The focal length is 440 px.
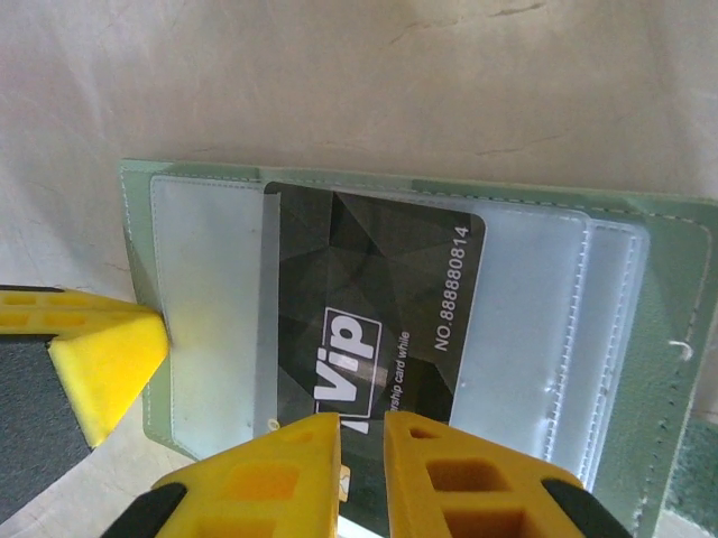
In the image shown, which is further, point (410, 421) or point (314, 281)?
point (314, 281)

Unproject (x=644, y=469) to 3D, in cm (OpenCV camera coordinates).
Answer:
(5.5, 3.8, 8.3)

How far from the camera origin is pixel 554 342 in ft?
0.283

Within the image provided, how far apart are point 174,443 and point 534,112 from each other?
15.6cm

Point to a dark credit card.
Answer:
(370, 280)

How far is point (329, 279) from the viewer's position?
0.345 feet

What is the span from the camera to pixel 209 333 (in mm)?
134

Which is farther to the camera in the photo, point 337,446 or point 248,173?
point 248,173

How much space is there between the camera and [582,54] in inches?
3.21

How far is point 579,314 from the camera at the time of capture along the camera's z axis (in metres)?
0.083

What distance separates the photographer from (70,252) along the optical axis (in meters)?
0.173

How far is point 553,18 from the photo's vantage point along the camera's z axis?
0.083 meters

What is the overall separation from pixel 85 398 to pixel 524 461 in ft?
0.357

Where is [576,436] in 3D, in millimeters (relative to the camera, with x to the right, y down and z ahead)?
(45, 33, 88)

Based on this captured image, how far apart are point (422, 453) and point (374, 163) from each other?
0.065 meters

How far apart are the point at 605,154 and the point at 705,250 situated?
0.024 m

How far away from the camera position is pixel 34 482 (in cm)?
11.3
